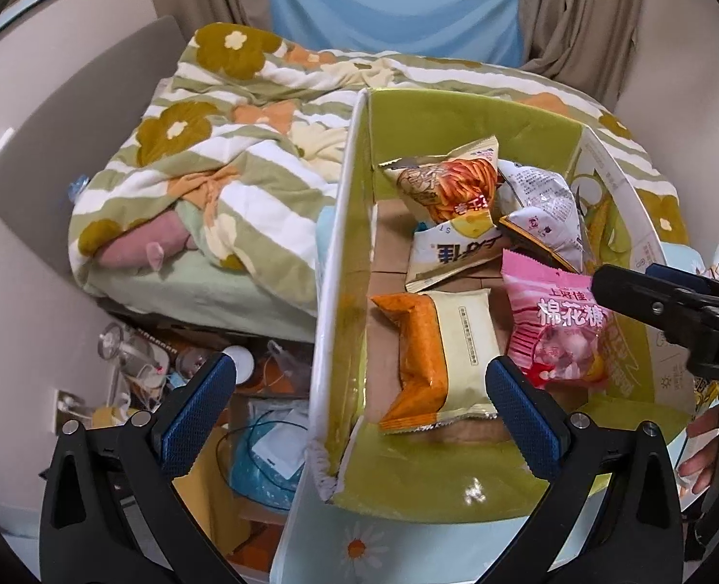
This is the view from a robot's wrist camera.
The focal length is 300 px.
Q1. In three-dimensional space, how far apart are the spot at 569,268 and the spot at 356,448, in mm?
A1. Approximately 237 millimeters.

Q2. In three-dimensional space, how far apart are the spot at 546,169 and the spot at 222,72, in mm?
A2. Approximately 962 millimeters.

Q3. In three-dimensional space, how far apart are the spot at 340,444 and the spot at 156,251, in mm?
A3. Approximately 562 millimeters.

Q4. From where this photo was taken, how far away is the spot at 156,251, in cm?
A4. Approximately 49.9 centimeters.

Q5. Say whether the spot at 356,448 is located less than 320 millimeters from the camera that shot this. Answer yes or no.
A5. Yes.

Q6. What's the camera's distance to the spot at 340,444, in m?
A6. Approximately 0.141 meters.

